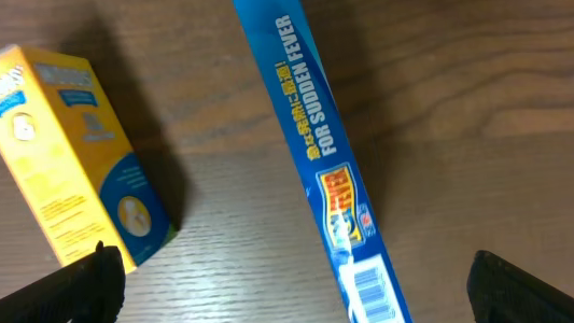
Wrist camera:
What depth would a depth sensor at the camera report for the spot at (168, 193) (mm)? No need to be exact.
about 254 mm
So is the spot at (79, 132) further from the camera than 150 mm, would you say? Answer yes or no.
yes
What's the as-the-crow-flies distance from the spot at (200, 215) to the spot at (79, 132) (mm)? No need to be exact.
about 95 mm
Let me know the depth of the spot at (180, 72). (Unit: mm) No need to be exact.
about 243 mm
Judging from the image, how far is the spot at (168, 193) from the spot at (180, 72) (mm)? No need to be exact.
about 86 mm
